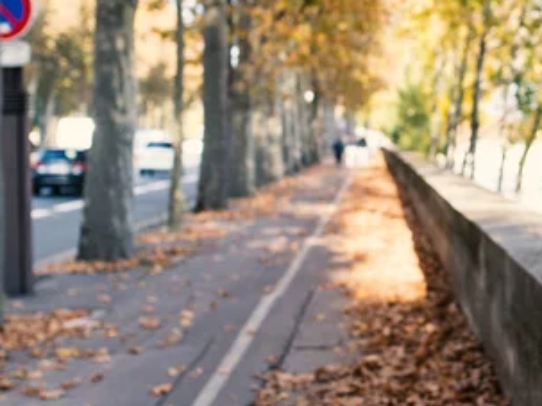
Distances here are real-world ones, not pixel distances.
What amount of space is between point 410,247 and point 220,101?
8.73 m

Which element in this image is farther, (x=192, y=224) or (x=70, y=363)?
(x=192, y=224)

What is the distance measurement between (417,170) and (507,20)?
30.3 feet

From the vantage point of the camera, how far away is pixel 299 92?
56929 mm

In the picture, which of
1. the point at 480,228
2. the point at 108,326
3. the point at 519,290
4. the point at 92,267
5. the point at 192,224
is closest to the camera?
the point at 519,290

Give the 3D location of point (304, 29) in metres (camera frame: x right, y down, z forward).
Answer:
(0.82, -4.14, 28.45)

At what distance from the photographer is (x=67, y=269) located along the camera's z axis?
16.1 m

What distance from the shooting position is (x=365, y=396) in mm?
8335

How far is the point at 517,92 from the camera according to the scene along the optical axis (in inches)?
1283

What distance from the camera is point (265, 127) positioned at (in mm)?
41049

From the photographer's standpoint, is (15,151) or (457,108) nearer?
(15,151)

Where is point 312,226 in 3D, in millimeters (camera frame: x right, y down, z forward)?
(849, 480, 24426)

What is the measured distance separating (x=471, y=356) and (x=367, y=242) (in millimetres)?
11618

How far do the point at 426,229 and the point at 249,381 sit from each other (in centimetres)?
1052

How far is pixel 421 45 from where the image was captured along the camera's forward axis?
5151 centimetres

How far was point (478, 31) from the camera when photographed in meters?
36.5

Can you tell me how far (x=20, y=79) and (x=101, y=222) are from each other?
354 centimetres

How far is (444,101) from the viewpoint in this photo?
52.9 m

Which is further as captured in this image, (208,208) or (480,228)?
(208,208)

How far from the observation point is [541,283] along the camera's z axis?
19.5ft

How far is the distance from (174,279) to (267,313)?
3.04 metres

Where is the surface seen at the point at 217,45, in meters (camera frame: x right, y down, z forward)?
(-1.17, -3.47, 26.48)

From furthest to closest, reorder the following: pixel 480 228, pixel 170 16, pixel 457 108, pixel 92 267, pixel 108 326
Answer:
pixel 170 16
pixel 457 108
pixel 92 267
pixel 108 326
pixel 480 228
